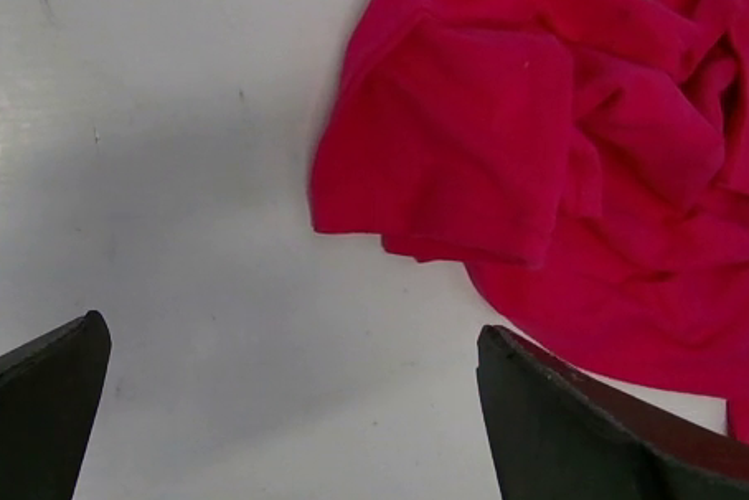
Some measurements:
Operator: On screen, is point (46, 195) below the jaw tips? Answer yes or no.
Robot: no
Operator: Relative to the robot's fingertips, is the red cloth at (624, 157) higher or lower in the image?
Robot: higher
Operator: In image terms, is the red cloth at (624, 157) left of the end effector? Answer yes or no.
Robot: no
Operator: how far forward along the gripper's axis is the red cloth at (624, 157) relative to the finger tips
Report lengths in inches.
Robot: 7.1 in
